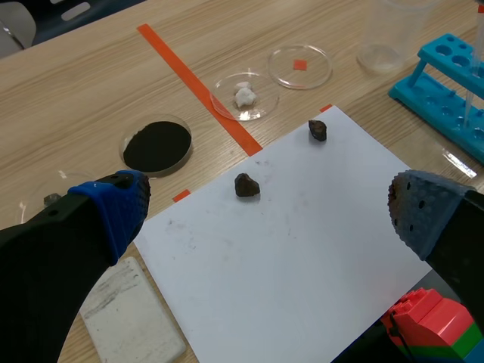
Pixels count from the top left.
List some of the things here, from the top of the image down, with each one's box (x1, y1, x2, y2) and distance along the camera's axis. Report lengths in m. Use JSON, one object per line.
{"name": "clear plastic cup", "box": [358, 0, 440, 72], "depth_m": 0.382}
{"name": "blue test tube rack", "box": [389, 34, 484, 164], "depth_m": 0.375}
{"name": "clear petri dish", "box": [268, 45, 333, 90], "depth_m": 0.438}
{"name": "red toy block", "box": [293, 59, 307, 71], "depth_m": 0.441}
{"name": "clear petri dish", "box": [210, 70, 279, 121], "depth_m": 0.415}
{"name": "white rock", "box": [234, 82, 253, 95], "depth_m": 0.405}
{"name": "white rock", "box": [234, 88, 257, 108], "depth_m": 0.394}
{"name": "white paper sheet", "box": [136, 107, 430, 363], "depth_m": 0.302}
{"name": "petri dish with black powder", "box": [119, 115, 192, 178], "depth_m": 0.369}
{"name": "dark brown rock", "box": [309, 120, 327, 141], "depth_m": 0.356}
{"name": "clear petri dish", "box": [15, 170, 95, 224], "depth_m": 0.348}
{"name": "dark brown rock", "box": [234, 173, 260, 197], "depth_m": 0.325}
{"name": "red toy block", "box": [382, 289, 473, 346], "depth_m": 0.227}

